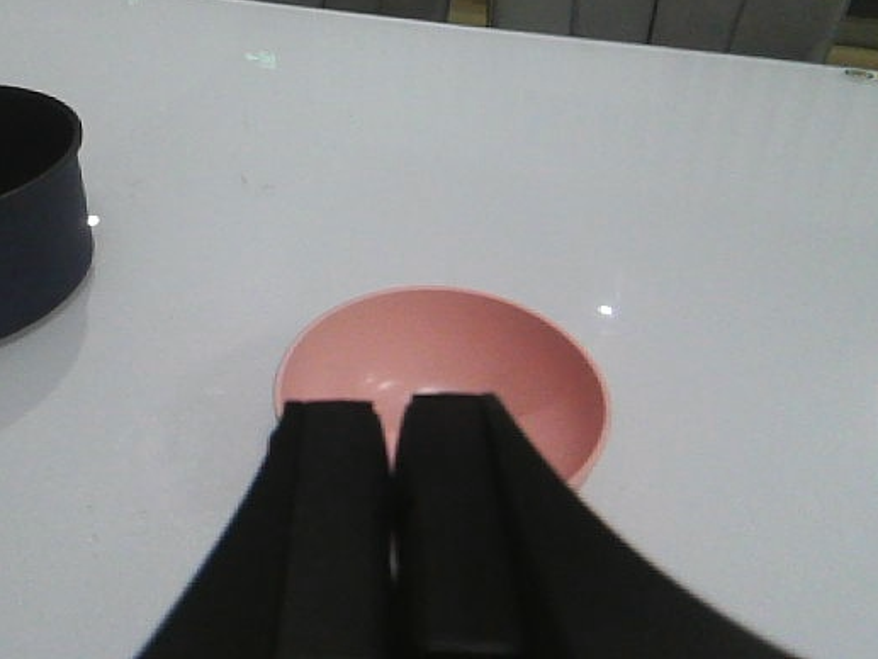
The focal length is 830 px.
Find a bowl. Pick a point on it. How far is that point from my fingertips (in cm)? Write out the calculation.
Where the fingertips would meet: at (393, 461), depth ≈ 11.7 cm
Bowl: at (389, 345), depth ≈ 39.2 cm
Ahead = object depth − fingertip depth = 39.2 − 11.7 = 27.5 cm
Right of the fingertips ≈ 0.5 cm
Down from the fingertips ≈ 2.1 cm
Total distance = √(ahead² + right² + down²) = √(27.5² + 0.5² + 2.1²) = 27.6 cm
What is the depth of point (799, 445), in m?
0.393
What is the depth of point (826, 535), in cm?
35.0
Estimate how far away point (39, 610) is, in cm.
31.4
